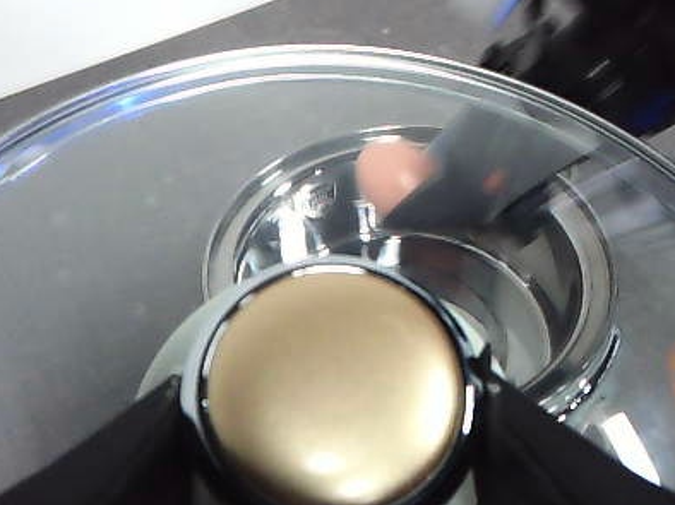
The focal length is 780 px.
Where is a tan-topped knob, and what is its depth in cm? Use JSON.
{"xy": [336, 377], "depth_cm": 10.6}
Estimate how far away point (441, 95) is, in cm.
22.1
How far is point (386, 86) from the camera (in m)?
0.221
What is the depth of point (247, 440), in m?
0.102
